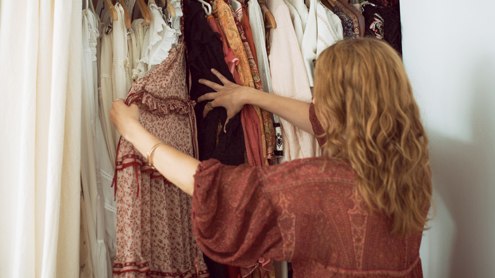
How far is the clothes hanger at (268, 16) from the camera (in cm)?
164.4
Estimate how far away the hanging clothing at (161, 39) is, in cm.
141.6
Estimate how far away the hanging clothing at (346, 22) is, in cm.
179.2
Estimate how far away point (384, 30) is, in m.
1.786
